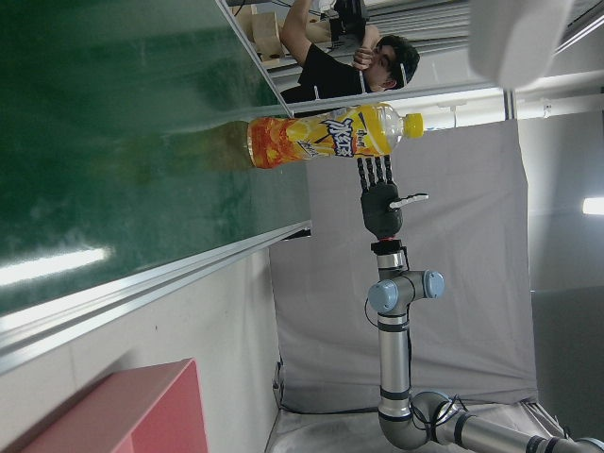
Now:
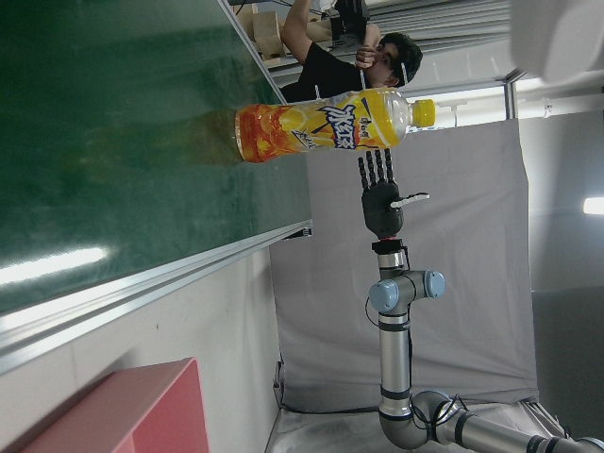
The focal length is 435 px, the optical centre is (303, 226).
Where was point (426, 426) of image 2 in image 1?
[425, 426]
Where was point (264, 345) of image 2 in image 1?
[264, 346]
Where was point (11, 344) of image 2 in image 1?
[11, 345]
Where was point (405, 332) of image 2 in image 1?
[404, 333]
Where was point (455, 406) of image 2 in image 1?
[454, 406]
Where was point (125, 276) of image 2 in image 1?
[125, 276]
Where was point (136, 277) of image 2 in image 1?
[136, 278]
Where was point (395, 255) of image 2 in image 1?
[395, 255]
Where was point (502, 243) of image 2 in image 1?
[501, 243]
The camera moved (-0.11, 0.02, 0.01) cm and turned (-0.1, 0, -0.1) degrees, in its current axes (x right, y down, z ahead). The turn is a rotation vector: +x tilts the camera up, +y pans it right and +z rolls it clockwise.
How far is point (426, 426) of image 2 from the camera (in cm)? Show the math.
Match in image 1: (425, 426)
Lens distortion: small
Without the rotation = (425, 426) rotated by (0.1, 0, 0.1) degrees = (425, 425)
Shift in x = 425 − 426 = -1 px, too small to triangulate
Depth ≈ 114.1 cm
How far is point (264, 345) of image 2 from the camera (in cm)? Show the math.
Match in image 1: (264, 346)
Lens distortion: small
Without the rotation = (264, 346) rotated by (0.1, 0, 0.1) degrees = (264, 345)
Shift in x = 264 − 264 = 0 px, too small to triangulate
Depth ≈ 140.7 cm
